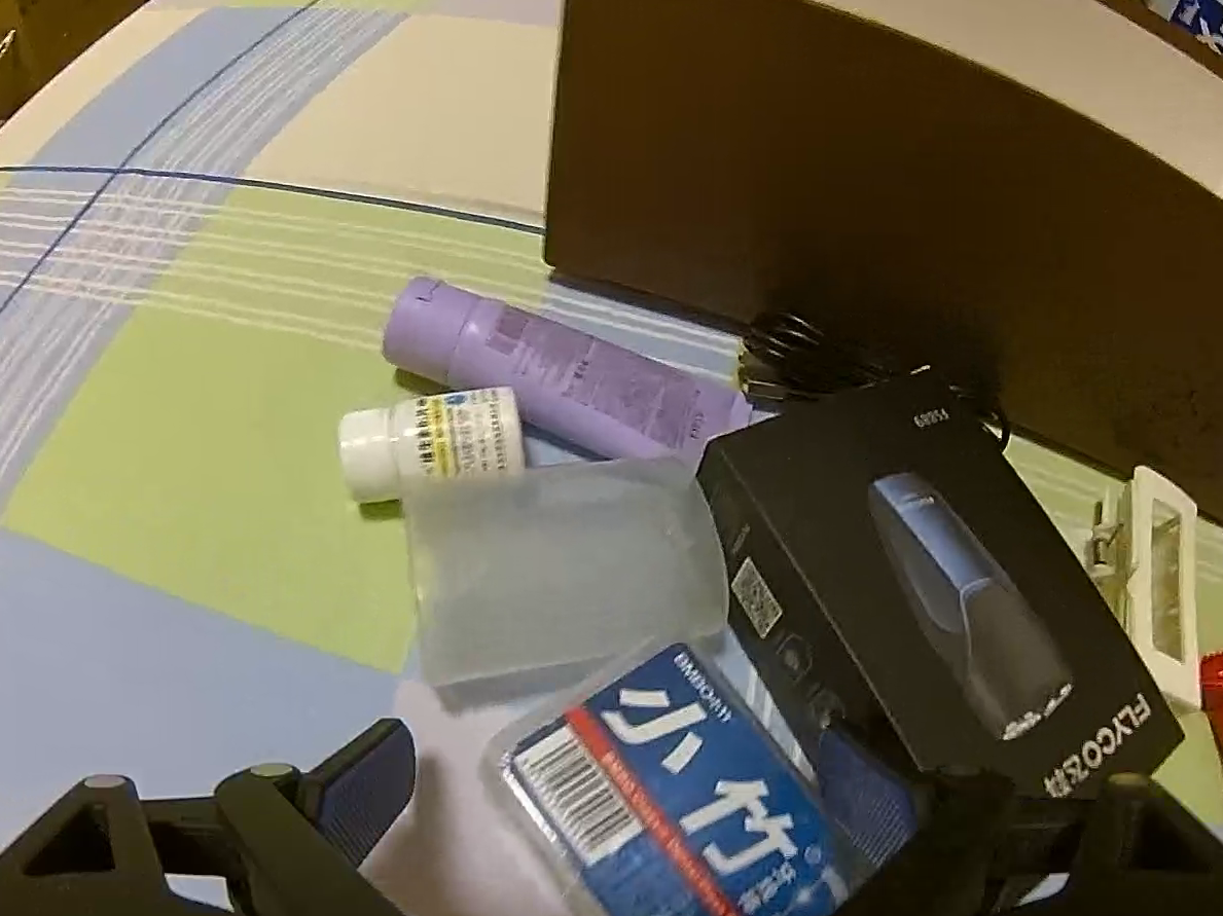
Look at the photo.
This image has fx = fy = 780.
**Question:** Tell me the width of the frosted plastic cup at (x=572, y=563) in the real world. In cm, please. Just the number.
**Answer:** 4.5

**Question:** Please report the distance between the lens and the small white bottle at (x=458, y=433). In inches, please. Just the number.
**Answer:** 6.9

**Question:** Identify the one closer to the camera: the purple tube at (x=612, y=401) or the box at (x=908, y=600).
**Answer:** box

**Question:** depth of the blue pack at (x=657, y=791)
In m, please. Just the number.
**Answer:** 0.136

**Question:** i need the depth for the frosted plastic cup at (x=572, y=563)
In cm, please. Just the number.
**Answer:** 16.9

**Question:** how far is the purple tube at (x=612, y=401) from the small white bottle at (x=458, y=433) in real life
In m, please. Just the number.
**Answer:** 0.043

